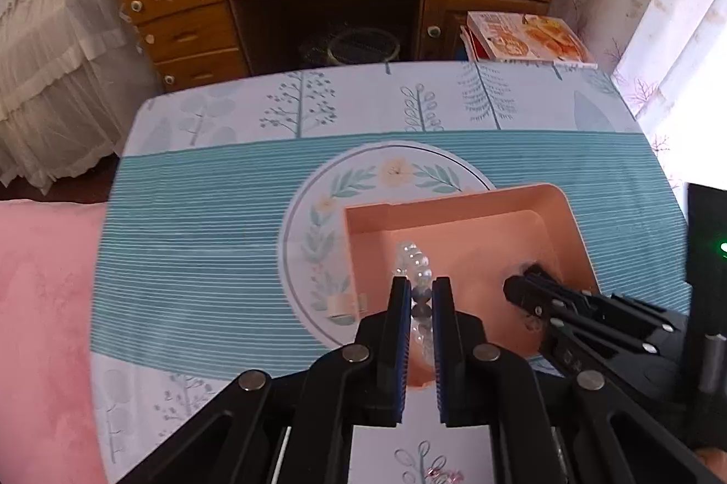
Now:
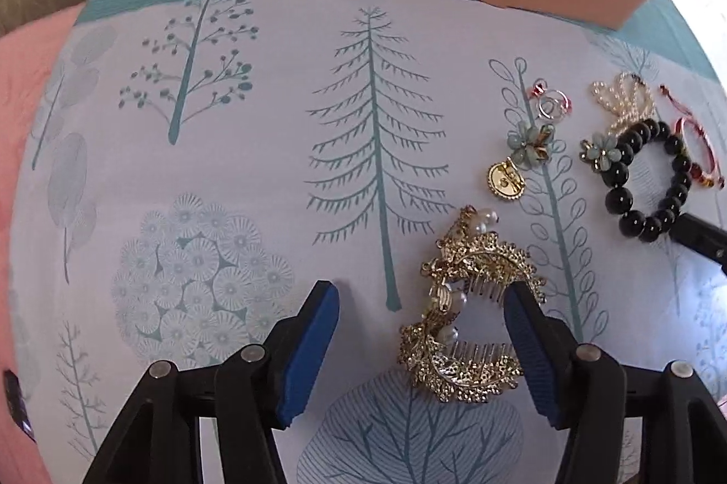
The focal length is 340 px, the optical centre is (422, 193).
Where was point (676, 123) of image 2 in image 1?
hidden
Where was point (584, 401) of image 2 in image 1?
on the gripper
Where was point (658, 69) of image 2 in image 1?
hidden
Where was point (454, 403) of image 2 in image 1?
out of view
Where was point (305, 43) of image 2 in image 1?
hidden
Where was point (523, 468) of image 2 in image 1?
out of view
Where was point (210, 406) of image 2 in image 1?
on the gripper
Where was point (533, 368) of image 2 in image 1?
on the gripper
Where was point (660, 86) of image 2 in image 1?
hidden
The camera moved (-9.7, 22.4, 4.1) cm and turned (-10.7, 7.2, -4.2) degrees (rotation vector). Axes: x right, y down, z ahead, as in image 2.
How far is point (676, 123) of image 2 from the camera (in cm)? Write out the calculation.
In image 1: hidden, so can't triangulate
Estimated depth ≈ 21.4 cm
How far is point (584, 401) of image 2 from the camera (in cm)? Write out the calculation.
In image 1: it moves with the camera, so can't triangulate
Estimated depth ≈ 5.8 cm
